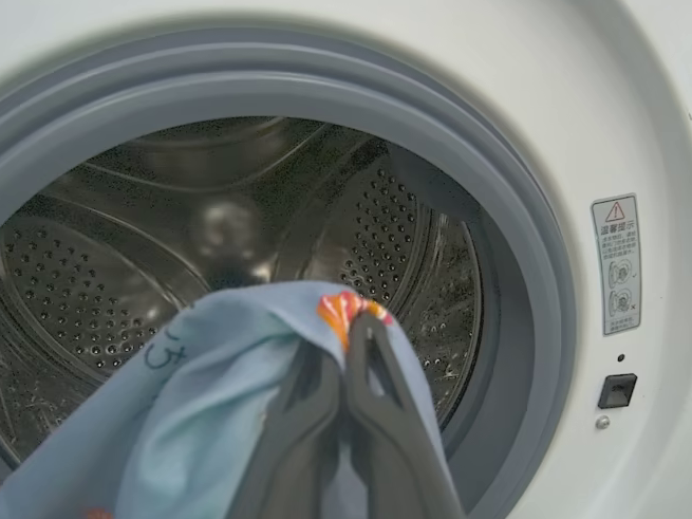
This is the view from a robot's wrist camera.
camera-to-steel drum at pixel column 105, row 261 distance (millimeters) ... 498
which farther point column 153, row 254 or point column 87, row 68 ... point column 153, row 254
distance the steel drum at pixel column 105, row 261 to point column 287, row 34 (millimeters) ... 396
